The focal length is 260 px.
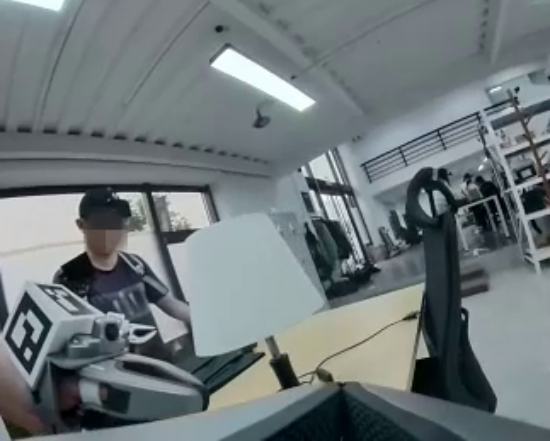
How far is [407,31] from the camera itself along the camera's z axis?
7.170 feet

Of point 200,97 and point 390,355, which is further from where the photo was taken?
point 200,97

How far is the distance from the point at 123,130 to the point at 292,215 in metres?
2.416

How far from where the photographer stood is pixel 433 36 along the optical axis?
226.4 centimetres

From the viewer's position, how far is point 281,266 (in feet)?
1.189

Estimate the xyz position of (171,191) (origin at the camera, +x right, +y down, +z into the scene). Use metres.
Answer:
(-1.386, -0.397, 3.498)

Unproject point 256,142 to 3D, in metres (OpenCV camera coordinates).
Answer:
(-0.292, -1.144, 3.831)

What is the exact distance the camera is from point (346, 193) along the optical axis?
5.092 m

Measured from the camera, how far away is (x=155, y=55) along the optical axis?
1912mm

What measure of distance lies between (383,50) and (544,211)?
2.546 meters

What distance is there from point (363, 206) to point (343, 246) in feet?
3.339

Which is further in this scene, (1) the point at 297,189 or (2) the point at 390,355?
(1) the point at 297,189

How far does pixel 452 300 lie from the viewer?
1.501ft

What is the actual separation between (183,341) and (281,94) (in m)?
2.757

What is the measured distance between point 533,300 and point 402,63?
9.895ft

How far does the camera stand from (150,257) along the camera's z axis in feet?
9.792

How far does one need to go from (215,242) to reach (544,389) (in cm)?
157.2

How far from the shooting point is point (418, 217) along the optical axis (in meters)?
0.576

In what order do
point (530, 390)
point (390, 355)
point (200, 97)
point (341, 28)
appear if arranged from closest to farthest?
point (390, 355)
point (530, 390)
point (341, 28)
point (200, 97)

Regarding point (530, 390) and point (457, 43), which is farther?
point (457, 43)

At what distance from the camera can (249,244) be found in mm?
363

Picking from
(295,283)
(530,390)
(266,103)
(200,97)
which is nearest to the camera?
(295,283)

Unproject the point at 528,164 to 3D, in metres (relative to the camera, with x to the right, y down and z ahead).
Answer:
(2.817, -0.778, 2.050)
